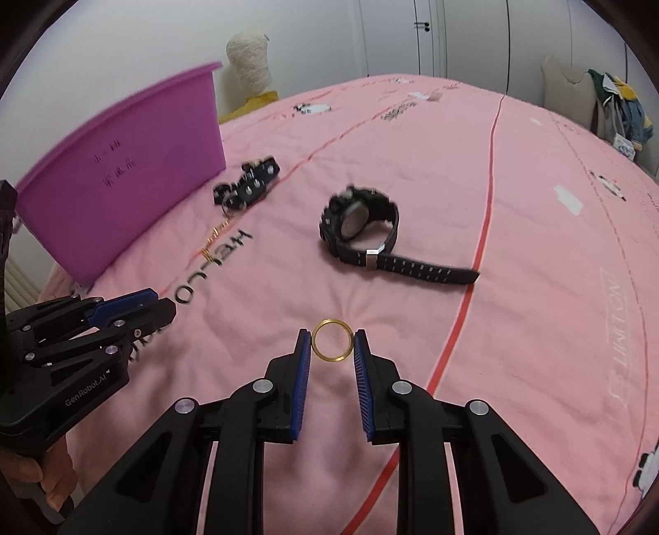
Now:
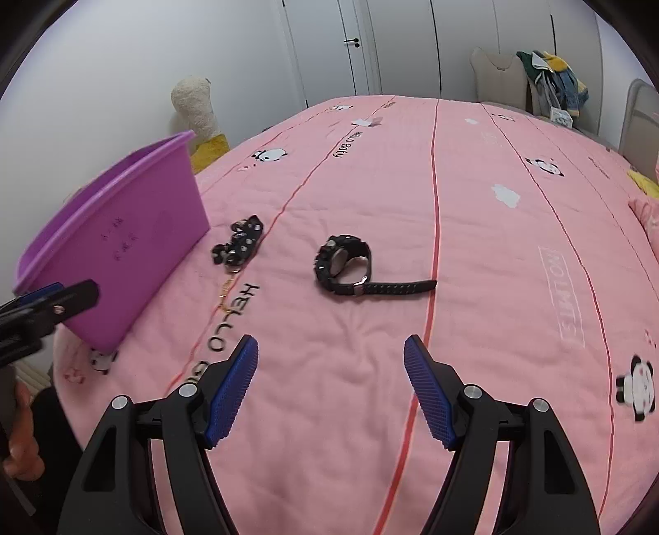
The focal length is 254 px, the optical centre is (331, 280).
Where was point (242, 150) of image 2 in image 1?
[286, 102]
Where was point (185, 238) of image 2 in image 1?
[192, 173]
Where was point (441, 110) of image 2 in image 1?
[506, 104]
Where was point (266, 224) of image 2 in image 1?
[283, 170]
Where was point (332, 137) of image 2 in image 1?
[384, 102]
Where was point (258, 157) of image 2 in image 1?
[299, 108]
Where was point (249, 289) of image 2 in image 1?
[241, 237]
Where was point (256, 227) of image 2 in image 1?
[269, 169]
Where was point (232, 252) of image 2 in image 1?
[234, 193]
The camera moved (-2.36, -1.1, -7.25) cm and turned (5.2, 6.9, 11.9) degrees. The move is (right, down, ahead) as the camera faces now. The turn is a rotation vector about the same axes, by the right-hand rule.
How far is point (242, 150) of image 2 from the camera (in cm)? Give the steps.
In image 1: (286, 102)
Lens distortion: too large to triangulate
Depth ≈ 68.9 cm
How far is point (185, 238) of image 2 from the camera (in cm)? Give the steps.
In image 1: (192, 173)
Lens distortion: too large to triangulate
Depth ≈ 35.9 cm
